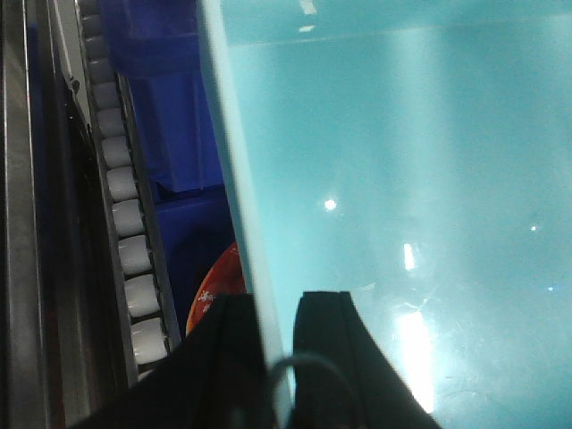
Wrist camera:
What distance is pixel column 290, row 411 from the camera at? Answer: 7.9 cm or so.
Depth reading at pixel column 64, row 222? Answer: I'd estimate 41.1 cm.
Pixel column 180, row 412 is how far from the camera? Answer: It's roughly 6.7 cm from the lens.
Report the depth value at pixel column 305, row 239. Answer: Roughly 19.8 cm from the viewpoint.
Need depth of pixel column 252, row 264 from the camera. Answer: The camera is 10.9 cm from pixel column 252, row 264.
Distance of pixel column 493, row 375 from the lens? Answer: 20.2 cm or so.
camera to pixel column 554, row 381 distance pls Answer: Maybe 20.8 cm.
